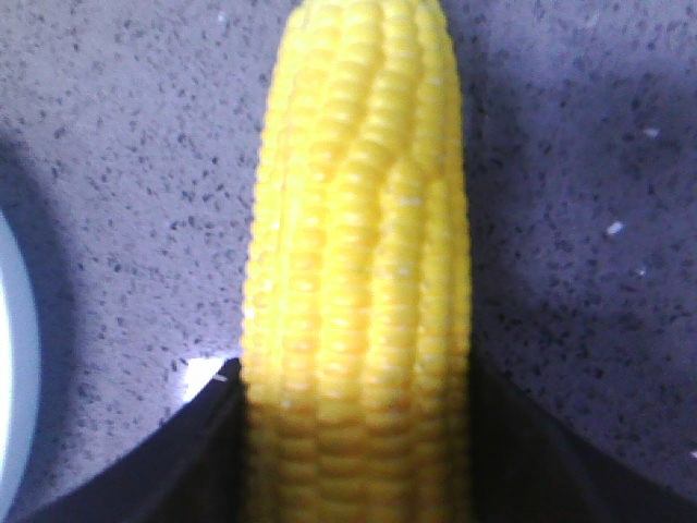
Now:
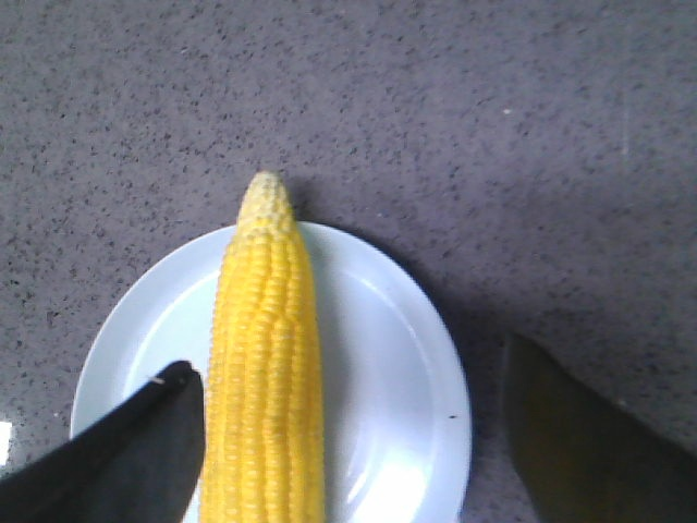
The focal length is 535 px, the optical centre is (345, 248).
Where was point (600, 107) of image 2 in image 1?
out of view
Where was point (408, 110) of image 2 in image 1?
out of view
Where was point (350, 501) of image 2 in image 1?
out of view
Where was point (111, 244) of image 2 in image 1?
out of view
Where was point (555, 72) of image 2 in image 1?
out of view
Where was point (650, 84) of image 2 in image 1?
out of view
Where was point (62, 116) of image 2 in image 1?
out of view
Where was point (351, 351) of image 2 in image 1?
out of view
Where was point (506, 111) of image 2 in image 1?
out of view
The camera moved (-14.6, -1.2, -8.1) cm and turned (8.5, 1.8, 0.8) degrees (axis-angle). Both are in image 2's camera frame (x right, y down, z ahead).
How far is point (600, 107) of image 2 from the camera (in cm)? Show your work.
Same point in image 1: out of view, so can't triangulate
Depth ~ 25.5 cm
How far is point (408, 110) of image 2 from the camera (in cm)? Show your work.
Same point in image 1: out of view, so can't triangulate
Depth ~ 27.5 cm
